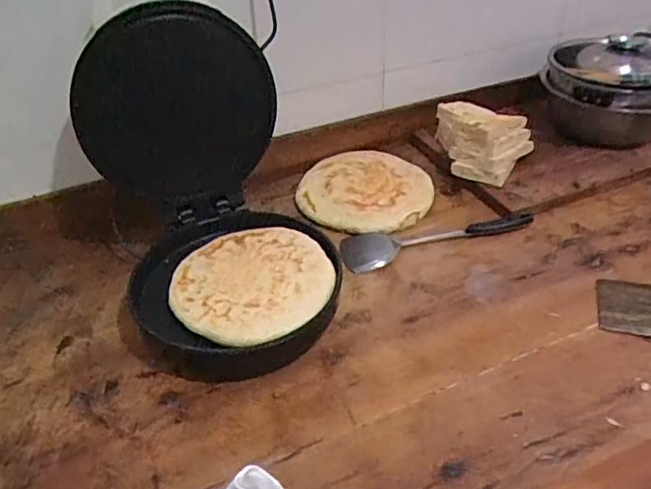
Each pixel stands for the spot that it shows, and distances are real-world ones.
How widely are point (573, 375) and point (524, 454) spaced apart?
150 millimetres

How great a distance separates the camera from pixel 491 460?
657 millimetres

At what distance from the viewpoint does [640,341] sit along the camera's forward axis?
79.7cm

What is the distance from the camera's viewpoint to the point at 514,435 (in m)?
0.682

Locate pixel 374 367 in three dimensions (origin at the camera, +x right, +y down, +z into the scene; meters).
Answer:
(0.065, 0.163, 0.760)

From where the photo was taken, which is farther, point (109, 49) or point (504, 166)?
point (504, 166)

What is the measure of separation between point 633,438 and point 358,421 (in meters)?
0.326

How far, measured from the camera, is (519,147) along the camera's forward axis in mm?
1085

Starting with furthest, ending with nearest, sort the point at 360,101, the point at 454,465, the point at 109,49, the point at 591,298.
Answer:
the point at 360,101 → the point at 591,298 → the point at 109,49 → the point at 454,465

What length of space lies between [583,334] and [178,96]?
67.2 centimetres

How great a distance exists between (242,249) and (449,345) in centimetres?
32.6

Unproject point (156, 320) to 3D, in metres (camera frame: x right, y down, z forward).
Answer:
(-0.228, 0.103, 0.780)

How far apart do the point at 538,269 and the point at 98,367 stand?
0.674m

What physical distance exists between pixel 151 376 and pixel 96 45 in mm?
436

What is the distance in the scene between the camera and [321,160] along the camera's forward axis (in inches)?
44.34

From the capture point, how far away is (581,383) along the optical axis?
0.745m

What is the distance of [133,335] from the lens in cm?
80.2

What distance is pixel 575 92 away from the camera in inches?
41.44

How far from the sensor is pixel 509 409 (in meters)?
0.710

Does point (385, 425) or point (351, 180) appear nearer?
point (385, 425)

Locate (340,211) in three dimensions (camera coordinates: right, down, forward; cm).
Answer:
(2.7, -5.7, 100.0)

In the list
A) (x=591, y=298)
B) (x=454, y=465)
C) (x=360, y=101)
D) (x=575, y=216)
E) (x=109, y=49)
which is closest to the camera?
(x=454, y=465)

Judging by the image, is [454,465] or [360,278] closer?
[454,465]
